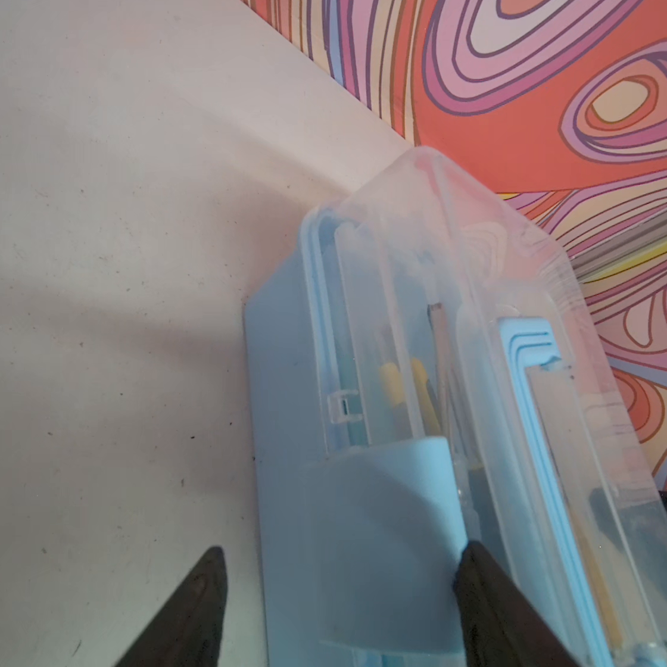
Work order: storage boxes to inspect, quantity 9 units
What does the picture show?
A light blue plastic box with a clear lid and a few items inside sits on a pale, speckled surface beside a colourful swirl-patterned material, with dark gripper fingers at the bottom edge.
Is the gripper currently to the right of the blue latch @ 377,536, so that it must move left? (yes/no)
No
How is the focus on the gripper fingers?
Slightly soft, and they look dark.
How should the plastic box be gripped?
Hold it gently but firmly by its sides, without squeezing hard enough to crack the clear lid.
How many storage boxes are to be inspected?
9 units
